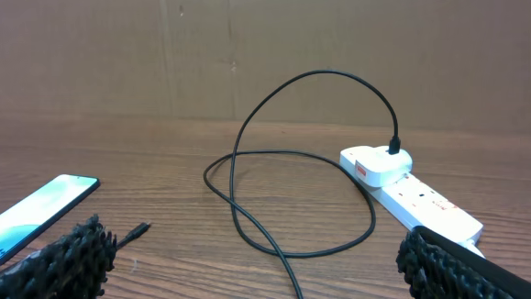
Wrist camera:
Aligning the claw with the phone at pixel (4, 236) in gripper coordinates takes 12.1 in to the left and 7.2 in down.
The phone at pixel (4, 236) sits 16.0 in from the gripper's fingertips.
